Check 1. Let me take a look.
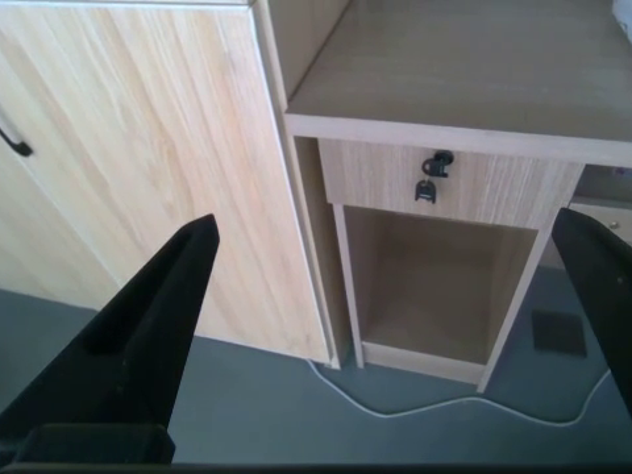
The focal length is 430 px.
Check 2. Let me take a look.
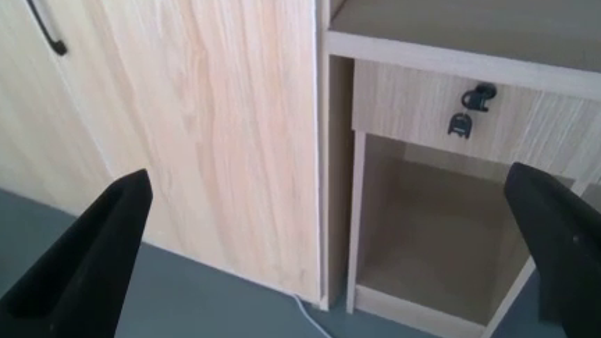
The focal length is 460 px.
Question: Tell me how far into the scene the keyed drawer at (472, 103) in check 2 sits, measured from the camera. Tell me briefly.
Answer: 48.0 centimetres, roughly.

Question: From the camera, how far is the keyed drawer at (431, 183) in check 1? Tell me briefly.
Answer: Roughly 46.9 centimetres.

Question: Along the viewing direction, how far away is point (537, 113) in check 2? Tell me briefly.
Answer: Estimated at 48.1 centimetres.

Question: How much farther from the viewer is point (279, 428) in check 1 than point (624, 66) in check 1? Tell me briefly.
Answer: 43.8 centimetres.

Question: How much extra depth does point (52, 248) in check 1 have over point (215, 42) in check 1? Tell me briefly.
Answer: It's 42.0 centimetres deeper.

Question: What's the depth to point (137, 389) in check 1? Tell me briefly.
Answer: Maybe 8.7 centimetres.

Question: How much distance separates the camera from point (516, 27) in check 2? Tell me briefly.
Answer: 47.7 centimetres, roughly.

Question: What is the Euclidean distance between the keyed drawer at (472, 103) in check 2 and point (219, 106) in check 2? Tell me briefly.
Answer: 31.5 centimetres

